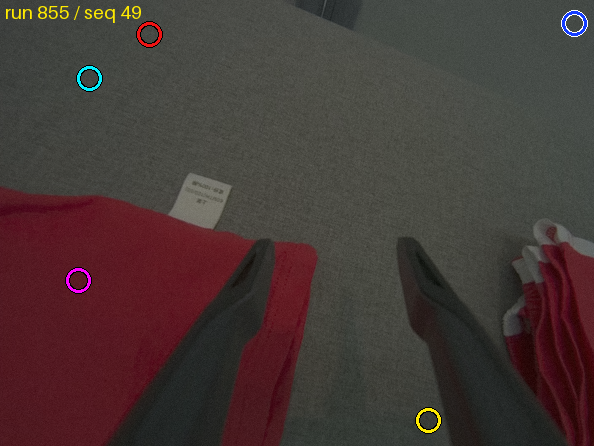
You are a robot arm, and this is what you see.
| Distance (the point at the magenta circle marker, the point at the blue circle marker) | 66.5 cm |
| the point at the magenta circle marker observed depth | 15.4 cm |
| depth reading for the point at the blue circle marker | 41.1 cm |
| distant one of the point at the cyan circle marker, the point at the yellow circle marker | The point at the cyan circle marker |
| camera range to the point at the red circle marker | 22.1 cm |
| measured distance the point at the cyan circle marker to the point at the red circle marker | 5.4 cm |
